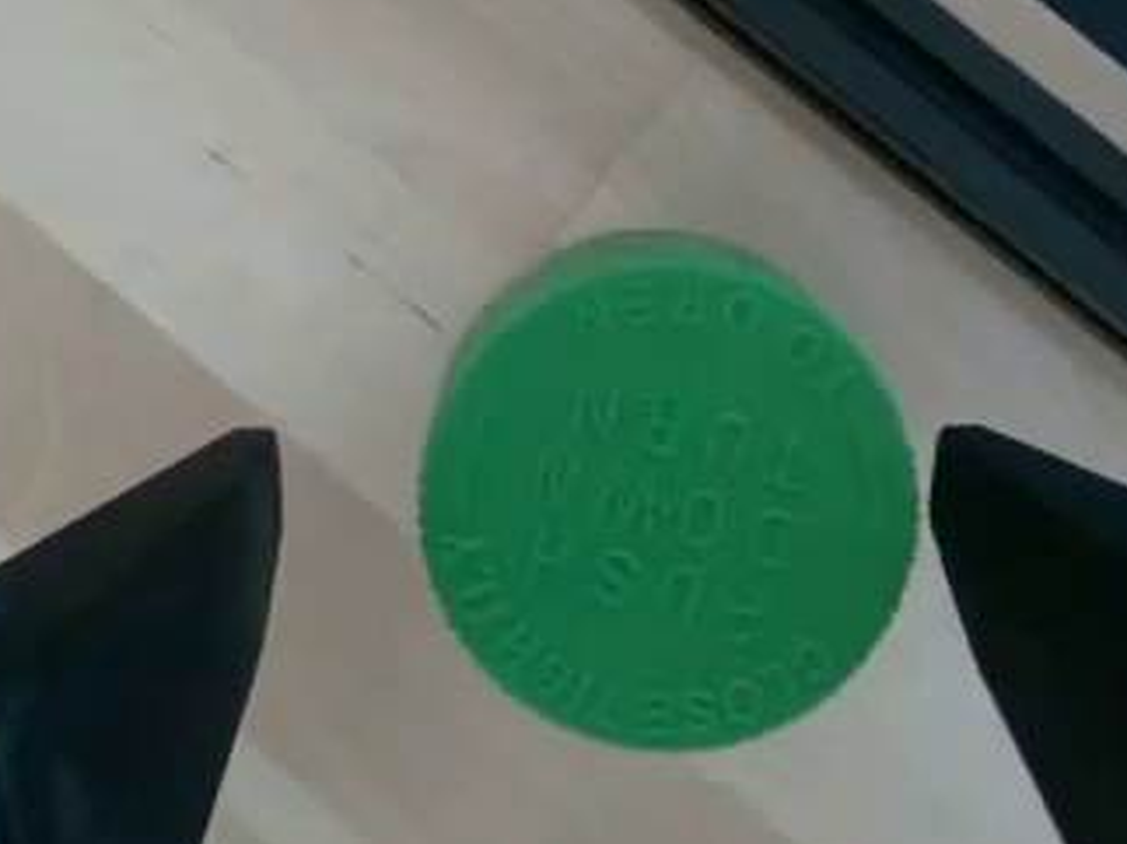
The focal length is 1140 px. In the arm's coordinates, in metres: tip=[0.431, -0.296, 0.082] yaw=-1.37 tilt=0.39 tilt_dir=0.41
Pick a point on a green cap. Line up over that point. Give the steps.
Green cap: at (670, 467)
Where the gripper would land: (623, 481)
Error right in the image ≈ 0.005 m
Error up in the image ≈ 0.003 m
Image right, in the arm's axes = (cos(yaw), sin(yaw)) = (cos(-1.37), sin(-1.37)) = (0.199, -0.980)
Image up, in the arm's axes = (-sin(yaw), cos(yaw)) = (0.980, 0.199)
Move = error right × image right + error up × image up = 0.005 × (0.199, -0.980) + 0.003 × (0.980, 0.199) = (0.004, -0.004) m
New position = tip + move = (0.431, -0.296) + (0.004, -0.004) = (0.435, -0.300) m
Distance to move = √(0.004² + (-0.004)²) = 0.006 m
Lined up before the move (within 0.02 m)? 0.006 < 0.02, so yes
